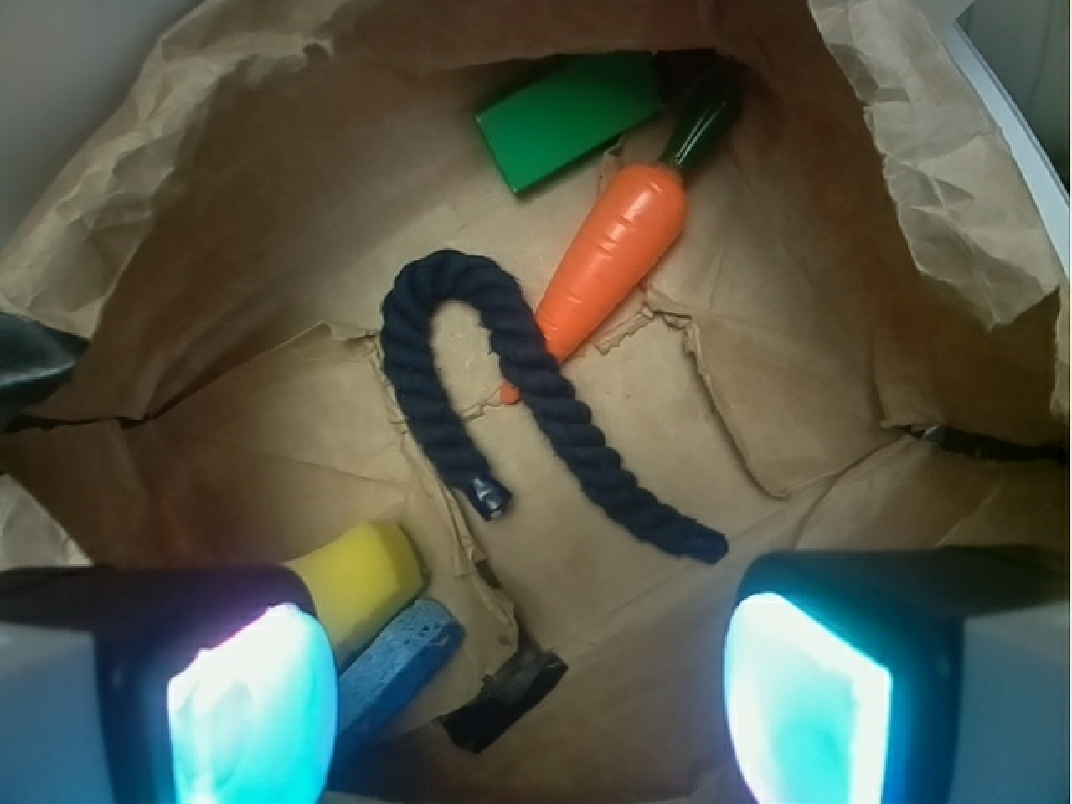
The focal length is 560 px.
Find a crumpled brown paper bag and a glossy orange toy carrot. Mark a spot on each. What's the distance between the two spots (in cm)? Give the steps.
Crumpled brown paper bag: pixel (804, 404), depth ≈ 20.0 cm
Glossy orange toy carrot: pixel (615, 260), depth ≈ 18.5 cm
Gap across the image ≈ 8.7 cm
Depth gap = 20.0 - 18.5 = 1.5 cm
Distance = √(gap across the image² + depth gap²) = √(8.7² + 1.5²) = 8.8 cm
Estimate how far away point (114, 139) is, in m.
0.111
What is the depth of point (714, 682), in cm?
20.3
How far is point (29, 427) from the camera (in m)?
0.156
